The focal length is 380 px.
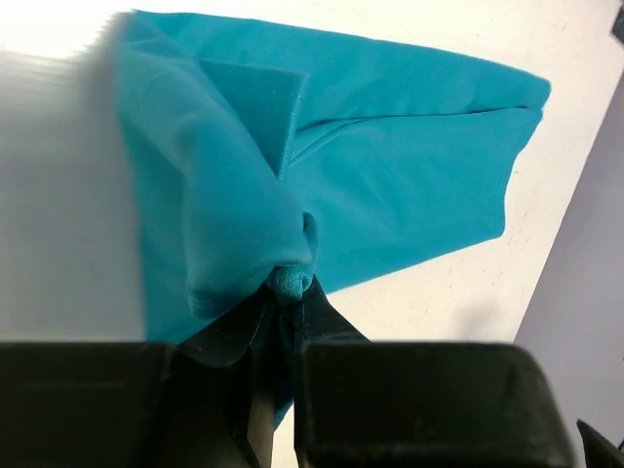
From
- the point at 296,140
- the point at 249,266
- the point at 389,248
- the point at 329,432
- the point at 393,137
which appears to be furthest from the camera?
the point at 389,248

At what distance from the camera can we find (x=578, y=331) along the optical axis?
2.342 ft

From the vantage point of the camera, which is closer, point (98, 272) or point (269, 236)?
point (269, 236)

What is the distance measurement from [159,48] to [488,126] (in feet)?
1.103

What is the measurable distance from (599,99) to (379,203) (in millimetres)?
478

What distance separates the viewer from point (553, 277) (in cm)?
73.9

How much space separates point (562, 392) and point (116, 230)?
0.866 meters

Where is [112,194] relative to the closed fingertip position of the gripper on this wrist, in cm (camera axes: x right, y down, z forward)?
(-9.7, -4.0, 5.3)

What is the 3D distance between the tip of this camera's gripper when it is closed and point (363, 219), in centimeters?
19.2

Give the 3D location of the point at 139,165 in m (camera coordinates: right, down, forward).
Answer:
(-0.081, -0.035, 0.186)

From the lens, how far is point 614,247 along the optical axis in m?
0.663

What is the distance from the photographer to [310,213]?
289 mm

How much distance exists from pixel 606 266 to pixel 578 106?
31.5cm

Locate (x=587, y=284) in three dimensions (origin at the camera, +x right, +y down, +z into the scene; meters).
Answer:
(0.521, 0.086, 0.697)

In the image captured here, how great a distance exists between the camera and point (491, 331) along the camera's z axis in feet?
2.104

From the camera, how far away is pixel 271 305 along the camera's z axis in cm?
10.8

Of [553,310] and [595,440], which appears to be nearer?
[595,440]

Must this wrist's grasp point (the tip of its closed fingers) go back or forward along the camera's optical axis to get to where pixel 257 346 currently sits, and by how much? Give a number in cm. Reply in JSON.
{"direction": "back", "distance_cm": 7.1}

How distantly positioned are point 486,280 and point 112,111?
52.1cm

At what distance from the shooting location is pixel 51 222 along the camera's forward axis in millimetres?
190

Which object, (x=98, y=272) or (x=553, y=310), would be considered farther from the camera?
(x=553, y=310)

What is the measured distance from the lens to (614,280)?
66.6 cm

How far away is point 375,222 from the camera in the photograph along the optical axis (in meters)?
0.342

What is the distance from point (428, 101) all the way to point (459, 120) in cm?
5.5

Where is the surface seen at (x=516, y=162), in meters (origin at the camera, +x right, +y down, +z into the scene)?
(0.264, -0.094, 0.474)

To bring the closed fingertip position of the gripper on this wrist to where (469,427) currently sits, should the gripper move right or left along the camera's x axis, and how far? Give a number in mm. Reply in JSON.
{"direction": "right", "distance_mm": 18}

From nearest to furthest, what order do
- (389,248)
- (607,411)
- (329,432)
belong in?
(329,432)
(389,248)
(607,411)
